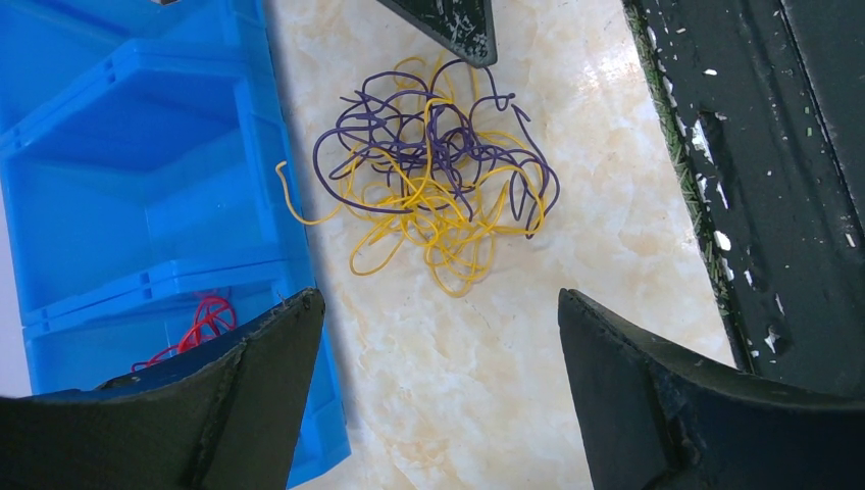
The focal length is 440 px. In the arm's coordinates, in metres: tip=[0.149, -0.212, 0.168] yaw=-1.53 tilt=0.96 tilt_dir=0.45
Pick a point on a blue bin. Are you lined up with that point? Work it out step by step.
Blue bin: pixel (151, 222)
Where the gripper would land, going straight down: (558, 270)
Offset right in the image ~ -0.416 m
Offset up in the image ~ 0.036 m
Image right, in the arm's axes = (cos(yaw), sin(yaw)) = (cos(-1.53), sin(-1.53)) = (0.041, -0.999)
Image up, in the arm's axes = (-sin(yaw), cos(yaw)) = (0.999, 0.041)
Move = offset right * image right + offset up * image up = -0.416 * (0.041, -0.999) + 0.036 * (0.999, 0.041) = (0.019, 0.417) m
Target = tip + move = (0.149, -0.212) + (0.019, 0.417) = (0.168, 0.205) m
Distance to move = sqrt(0.019**2 + 0.417**2) = 0.417 m
Lined up (within 0.02 m)? 0.417 >= 0.02, so no
